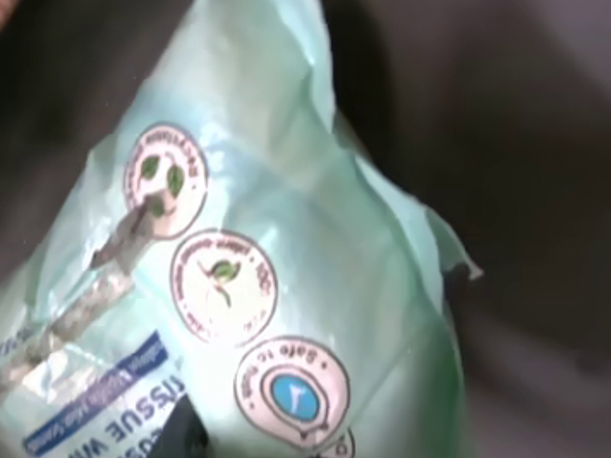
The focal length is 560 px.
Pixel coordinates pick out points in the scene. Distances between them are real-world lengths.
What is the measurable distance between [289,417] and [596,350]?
58 mm

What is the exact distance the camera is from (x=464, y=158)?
0.310 ft

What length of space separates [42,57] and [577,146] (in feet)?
0.313

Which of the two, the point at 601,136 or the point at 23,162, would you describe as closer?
the point at 601,136

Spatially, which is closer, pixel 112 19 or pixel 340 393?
pixel 340 393

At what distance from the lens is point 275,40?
7.0 centimetres

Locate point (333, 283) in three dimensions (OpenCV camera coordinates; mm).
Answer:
(3, 7, 70)

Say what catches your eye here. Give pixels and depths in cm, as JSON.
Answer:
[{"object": "pale green wipes pack", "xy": [263, 258], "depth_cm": 7.0}]

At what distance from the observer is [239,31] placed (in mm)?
70

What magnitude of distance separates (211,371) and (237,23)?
0.046m

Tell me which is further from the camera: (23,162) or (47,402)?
(23,162)

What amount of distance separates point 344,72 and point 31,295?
0.067 m

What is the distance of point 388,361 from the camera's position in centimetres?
7.1

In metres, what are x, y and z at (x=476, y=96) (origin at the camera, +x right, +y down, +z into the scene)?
(0.027, -0.021, 0.091)

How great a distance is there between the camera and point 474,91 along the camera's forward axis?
9.1 cm

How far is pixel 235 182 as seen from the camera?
7.0 centimetres

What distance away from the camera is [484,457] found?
0.115 metres

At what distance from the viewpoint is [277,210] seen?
0.228ft
